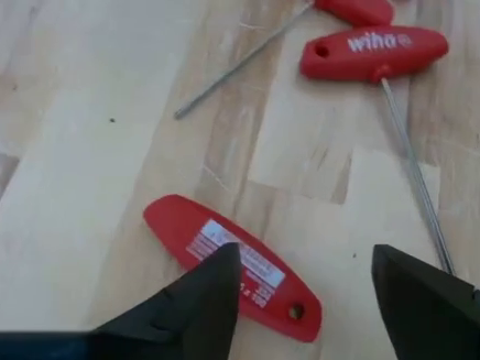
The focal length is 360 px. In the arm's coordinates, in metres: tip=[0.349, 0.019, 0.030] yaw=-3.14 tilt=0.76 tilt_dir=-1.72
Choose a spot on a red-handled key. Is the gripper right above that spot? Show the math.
Red-handled key: pixel (273, 295)
Spot straight below the gripper: (295, 275)
Error right in the picture: about -0.008 m
Error up in the picture: about -0.007 m
Picture right, in the arm's axes = (cos(yaw), sin(yaw)) = (cos(-3.14), sin(-3.14)) = (-1.000, -0.002)
Picture up, in the arm's axes = (-sin(yaw), cos(yaw)) = (0.002, -1.000)
Move = error right * picture right + error up * picture up = -0.008 * (-1.000, -0.002) + (-0.007) * (0.002, -1.000) = (0.008, 0.007) m
New position = tip + move = (0.349, 0.019) + (0.008, 0.007) = (0.357, 0.026) m
Length of the move = sqrt(0.008^2 + 0.007^2) = 0.011 m
Lined up (within 0.02 m)? 0.011 < 0.02, so yes
